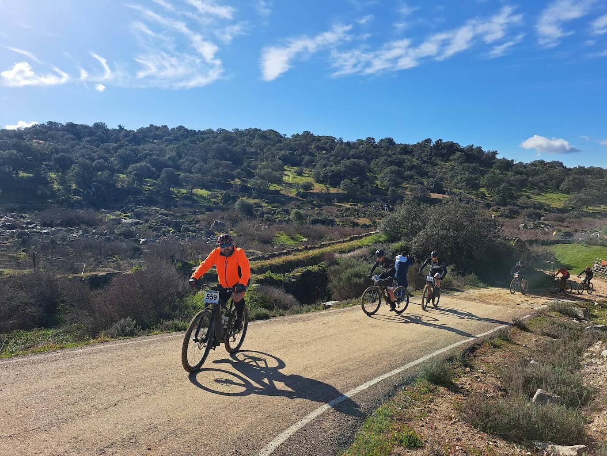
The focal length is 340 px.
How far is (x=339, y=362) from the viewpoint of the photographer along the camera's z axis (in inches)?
238

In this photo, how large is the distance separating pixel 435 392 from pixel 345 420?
1.88 meters

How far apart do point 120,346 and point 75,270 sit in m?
16.7

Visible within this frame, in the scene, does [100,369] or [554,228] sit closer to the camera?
[100,369]

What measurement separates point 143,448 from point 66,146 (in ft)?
308

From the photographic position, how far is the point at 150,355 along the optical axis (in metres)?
5.85

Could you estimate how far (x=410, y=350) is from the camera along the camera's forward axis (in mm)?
7027

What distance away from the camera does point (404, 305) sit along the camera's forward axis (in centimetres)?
1038

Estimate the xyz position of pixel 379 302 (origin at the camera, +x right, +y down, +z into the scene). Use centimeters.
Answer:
(224, 220, 1013)

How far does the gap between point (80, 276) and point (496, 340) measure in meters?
18.0

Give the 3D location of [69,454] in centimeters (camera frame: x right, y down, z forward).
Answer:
(-223, 215, 325)

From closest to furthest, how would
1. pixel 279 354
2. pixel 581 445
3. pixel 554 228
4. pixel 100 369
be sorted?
pixel 581 445, pixel 100 369, pixel 279 354, pixel 554 228

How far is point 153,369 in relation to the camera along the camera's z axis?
5.21 m

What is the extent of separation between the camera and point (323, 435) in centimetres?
388

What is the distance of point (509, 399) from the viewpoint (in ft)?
16.5

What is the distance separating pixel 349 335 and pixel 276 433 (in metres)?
4.28

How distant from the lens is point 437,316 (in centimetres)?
1045

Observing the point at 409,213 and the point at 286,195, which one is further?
the point at 286,195

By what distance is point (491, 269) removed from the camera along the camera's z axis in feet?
70.4

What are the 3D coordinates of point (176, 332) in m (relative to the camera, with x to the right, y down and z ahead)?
(-2.81, 2.30, 7.56)

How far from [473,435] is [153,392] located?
4.06 m

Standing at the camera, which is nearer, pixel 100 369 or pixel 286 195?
pixel 100 369

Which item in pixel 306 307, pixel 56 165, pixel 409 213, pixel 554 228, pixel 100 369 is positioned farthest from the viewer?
pixel 56 165
